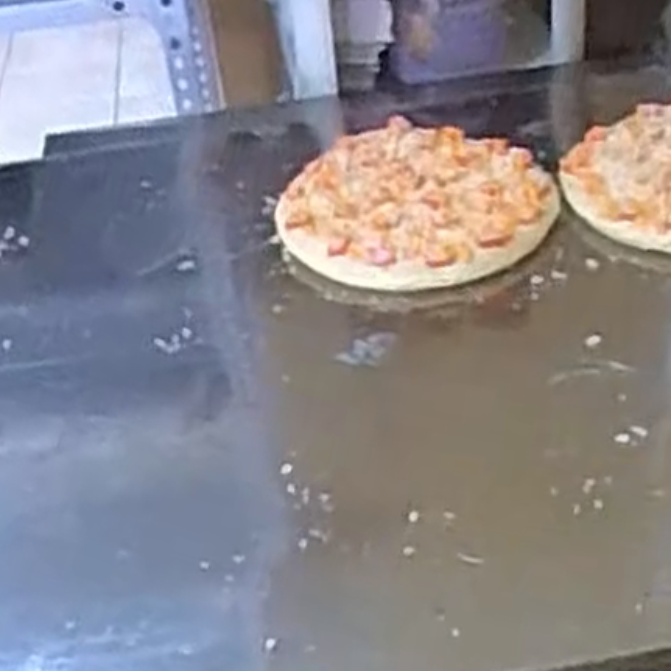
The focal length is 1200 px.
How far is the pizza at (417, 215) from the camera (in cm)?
89.5
